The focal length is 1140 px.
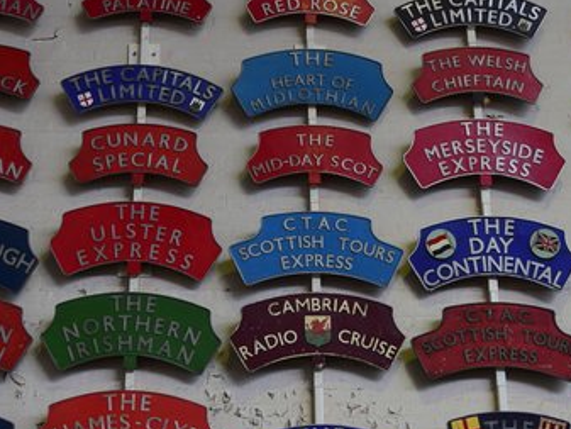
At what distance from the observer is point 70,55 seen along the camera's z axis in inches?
249

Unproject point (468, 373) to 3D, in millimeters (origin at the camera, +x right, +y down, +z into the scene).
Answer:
(913, 795, 5669)

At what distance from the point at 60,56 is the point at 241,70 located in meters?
1.02

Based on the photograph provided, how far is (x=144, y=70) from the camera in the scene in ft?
20.0

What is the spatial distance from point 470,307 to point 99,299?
1.84m

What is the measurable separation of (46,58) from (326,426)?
2585mm

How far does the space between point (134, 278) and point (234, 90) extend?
1.16 meters

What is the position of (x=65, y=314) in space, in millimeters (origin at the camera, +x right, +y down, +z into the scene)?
(-1079, 490, 5585)

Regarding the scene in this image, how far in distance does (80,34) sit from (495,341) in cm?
284

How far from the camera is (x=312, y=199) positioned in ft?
19.4

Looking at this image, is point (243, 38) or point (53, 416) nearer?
point (53, 416)

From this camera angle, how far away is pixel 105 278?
19.0ft

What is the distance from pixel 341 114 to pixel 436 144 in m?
0.56

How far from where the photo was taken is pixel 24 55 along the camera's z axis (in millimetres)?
6180

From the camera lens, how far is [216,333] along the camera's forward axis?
5687mm

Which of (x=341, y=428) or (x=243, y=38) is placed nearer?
(x=341, y=428)

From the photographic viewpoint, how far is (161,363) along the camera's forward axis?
18.4 feet

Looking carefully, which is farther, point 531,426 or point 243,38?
point 243,38

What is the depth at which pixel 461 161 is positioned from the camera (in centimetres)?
596

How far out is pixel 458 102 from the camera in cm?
625

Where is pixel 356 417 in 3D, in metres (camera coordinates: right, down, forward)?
(0.35, 0.99, 5.56)
